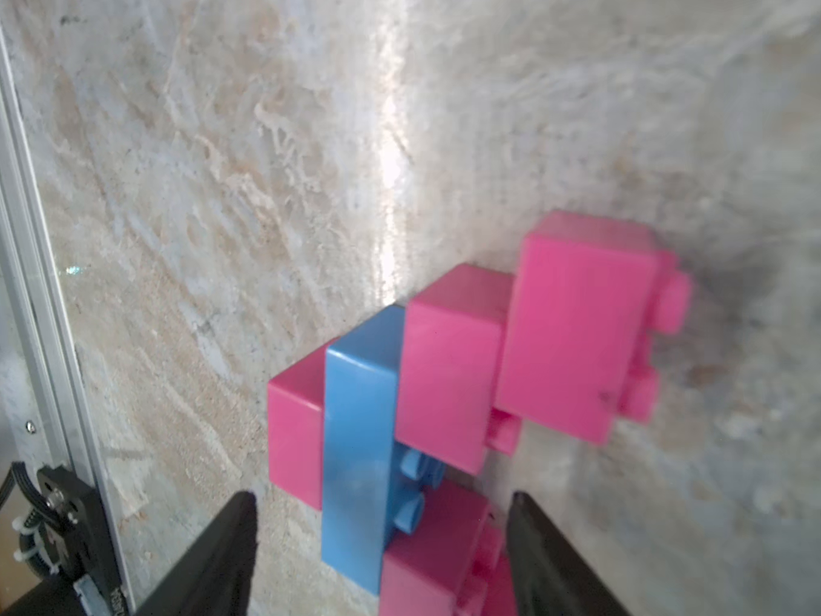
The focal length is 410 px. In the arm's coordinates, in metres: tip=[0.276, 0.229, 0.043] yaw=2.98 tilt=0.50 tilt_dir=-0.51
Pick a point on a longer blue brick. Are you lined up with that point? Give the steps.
Longer blue brick: at (358, 423)
Where the gripper would land: (391, 514)
Error right in the image ≈ -0.008 m
Error up in the image ≈ 0.021 m
Image right, in the arm's axes = (cos(yaw), sin(yaw)) = (cos(2.98), sin(2.98)) = (-0.987, 0.161)
Image up, in the arm's axes = (-sin(yaw), cos(yaw)) = (-0.161, -0.987)
Move = error right × image right + error up × image up = -0.008 × (-0.987, 0.161) + 0.021 × (-0.161, -0.987) = (0.005, -0.022) m
Target = tip + move = (0.276, 0.229) + (0.005, -0.022) = (0.281, 0.207) m
Distance to move = √(0.005² + (-0.022)²) = 0.023 m
Lined up (within 0.02 m)? 0.023 ≥ 0.02, so no
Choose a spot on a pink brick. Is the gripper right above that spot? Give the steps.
Pink brick: at (436, 567)
Where the gripper would land: (391, 514)
Error right in the image ≈ 0.011 m
Error up in the image ≈ -0.012 m
Image right, in the arm's axes = (cos(yaw), sin(yaw)) = (cos(2.98), sin(2.98)) = (-0.987, 0.161)
Image up, in the arm's axes = (-sin(yaw), cos(yaw)) = (-0.161, -0.987)
Move = error right × image right + error up × image up = 0.011 × (-0.987, 0.161) + (-0.012) × (-0.161, -0.987) = (-0.009, 0.014) m
Target = tip + move = (0.276, 0.229) + (-0.009, 0.014) = (0.267, 0.243) m
Distance to move = √((-0.009)² + 0.014²) = 0.017 m
Lined up (within 0.02 m)? 0.017 < 0.02, so yes
